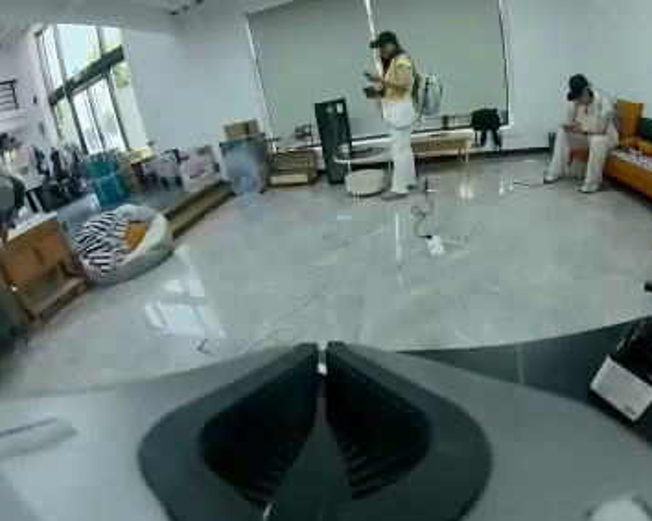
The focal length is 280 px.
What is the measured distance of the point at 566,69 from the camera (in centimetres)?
258.4

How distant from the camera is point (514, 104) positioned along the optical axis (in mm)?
3084

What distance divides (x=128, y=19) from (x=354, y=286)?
14.460 ft

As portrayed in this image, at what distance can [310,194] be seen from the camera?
11.479 ft

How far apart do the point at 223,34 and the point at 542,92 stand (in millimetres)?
4867

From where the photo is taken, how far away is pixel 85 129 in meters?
4.953

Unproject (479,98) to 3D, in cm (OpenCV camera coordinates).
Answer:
(226.0, -224.6, 326.9)

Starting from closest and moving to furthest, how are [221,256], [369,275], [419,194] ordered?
[369,275] → [221,256] → [419,194]

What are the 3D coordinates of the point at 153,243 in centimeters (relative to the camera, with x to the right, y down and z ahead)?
(-167.2, -11.3, 245.7)

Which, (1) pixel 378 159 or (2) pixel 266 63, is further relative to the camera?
(2) pixel 266 63

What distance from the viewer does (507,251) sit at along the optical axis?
5.698 feet

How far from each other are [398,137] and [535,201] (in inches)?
58.28

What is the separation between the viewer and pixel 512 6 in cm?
233.2

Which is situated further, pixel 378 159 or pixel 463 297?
pixel 378 159

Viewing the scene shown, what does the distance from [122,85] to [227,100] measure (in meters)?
2.877

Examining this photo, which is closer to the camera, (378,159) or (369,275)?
(369,275)

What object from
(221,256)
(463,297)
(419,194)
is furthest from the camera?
(419,194)

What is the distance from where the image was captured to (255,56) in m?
3.432

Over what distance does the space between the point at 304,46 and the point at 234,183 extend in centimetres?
231.7

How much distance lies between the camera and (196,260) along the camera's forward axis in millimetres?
2481

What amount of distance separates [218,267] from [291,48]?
131.45 inches

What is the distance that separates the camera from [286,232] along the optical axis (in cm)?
265.3

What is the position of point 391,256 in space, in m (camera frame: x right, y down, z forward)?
(0.470, -0.020, 1.990)
